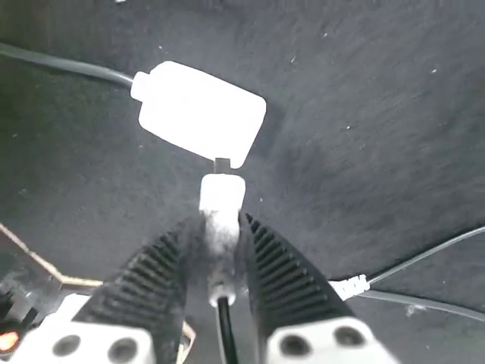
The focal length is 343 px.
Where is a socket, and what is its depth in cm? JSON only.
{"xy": [201, 114], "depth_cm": 14.1}
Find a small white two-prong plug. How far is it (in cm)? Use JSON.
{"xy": [221, 199], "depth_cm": 12.5}
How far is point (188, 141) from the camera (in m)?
0.146
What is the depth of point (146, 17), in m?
0.139
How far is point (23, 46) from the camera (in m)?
0.151
